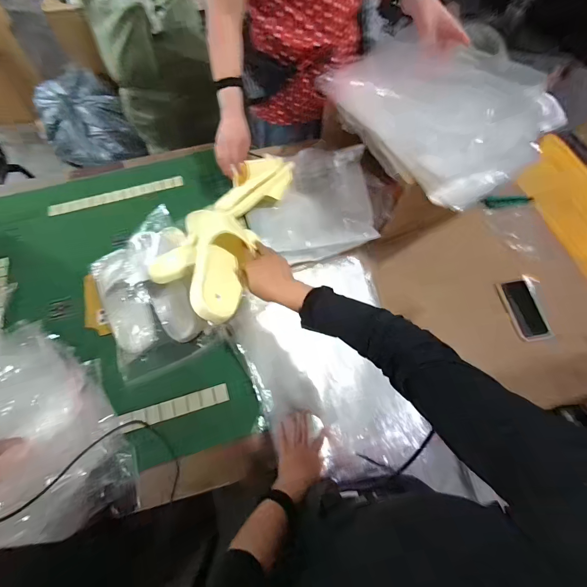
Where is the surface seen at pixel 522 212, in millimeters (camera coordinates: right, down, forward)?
(642, -227, 836)

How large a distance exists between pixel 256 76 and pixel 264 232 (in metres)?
0.425

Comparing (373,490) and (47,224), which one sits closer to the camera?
(373,490)

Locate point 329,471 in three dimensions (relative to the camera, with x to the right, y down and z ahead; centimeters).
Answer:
(7.4, 36.7, 61.7)

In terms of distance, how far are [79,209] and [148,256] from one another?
37.1 cm

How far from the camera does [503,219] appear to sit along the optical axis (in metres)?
0.863

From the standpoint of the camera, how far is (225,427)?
66.4 centimetres

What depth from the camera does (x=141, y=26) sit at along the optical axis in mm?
978

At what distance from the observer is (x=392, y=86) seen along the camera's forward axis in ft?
2.388

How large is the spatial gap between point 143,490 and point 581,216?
4.639 ft

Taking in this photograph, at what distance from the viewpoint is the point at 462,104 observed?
63.9cm

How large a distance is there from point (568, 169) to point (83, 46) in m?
2.268

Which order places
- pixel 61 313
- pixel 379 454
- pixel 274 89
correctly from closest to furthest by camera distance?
pixel 379 454
pixel 61 313
pixel 274 89

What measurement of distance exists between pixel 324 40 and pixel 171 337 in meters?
0.813

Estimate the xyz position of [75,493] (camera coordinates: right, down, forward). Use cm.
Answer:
(-39.4, 36.1, 53.9)

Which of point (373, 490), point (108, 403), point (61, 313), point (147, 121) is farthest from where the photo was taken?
point (147, 121)

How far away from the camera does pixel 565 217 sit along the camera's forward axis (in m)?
1.002

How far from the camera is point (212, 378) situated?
2.281 ft

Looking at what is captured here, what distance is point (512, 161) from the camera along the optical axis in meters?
0.631

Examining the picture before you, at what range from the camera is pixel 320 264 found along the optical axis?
0.769 m

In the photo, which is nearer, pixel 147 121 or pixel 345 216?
pixel 345 216

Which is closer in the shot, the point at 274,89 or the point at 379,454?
the point at 379,454

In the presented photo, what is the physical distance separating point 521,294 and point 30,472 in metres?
1.136
